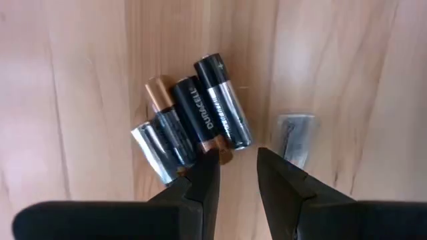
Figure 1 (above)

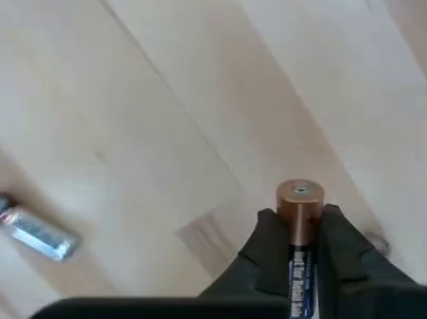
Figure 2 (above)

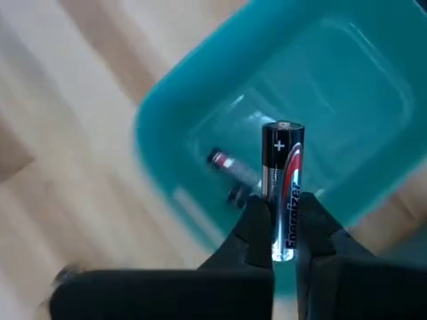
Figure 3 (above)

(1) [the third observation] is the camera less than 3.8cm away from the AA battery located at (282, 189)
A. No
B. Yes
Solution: A
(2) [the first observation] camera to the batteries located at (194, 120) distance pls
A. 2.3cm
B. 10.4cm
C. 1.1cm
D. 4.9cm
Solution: B
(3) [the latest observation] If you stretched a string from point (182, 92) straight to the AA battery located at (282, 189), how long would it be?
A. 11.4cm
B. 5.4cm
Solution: A
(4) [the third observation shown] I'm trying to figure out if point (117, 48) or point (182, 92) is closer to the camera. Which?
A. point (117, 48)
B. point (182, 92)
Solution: B
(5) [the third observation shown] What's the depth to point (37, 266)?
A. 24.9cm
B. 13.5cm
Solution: A
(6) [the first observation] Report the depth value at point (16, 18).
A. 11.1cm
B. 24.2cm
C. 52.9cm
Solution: A
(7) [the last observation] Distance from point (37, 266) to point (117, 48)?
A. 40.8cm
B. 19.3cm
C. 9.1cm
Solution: B
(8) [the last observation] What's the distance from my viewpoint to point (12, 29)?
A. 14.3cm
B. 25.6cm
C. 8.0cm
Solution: B
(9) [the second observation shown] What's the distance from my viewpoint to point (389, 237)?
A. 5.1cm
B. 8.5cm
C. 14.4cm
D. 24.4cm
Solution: C
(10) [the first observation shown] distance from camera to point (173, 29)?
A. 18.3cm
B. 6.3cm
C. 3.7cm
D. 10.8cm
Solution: D
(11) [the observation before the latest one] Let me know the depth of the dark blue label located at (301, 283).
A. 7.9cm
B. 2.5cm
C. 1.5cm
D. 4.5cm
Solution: A
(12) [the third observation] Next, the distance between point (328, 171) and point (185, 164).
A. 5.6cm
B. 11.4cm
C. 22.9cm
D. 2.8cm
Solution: B
